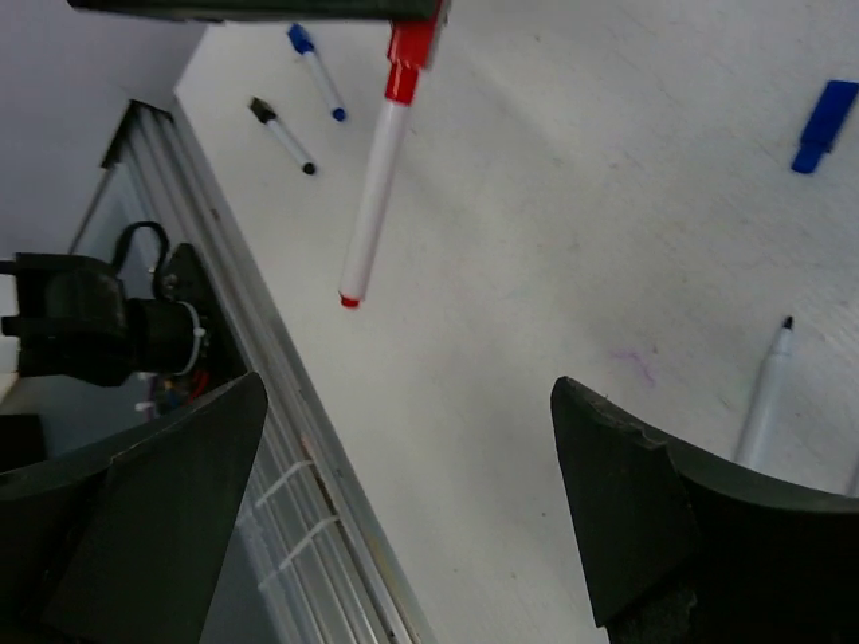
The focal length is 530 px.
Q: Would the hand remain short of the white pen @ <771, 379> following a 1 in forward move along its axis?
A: yes
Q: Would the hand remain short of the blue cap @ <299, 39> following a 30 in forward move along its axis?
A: no
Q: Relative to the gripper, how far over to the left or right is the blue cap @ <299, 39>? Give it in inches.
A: 3.9 in to the left or so.
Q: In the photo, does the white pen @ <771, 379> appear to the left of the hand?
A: no
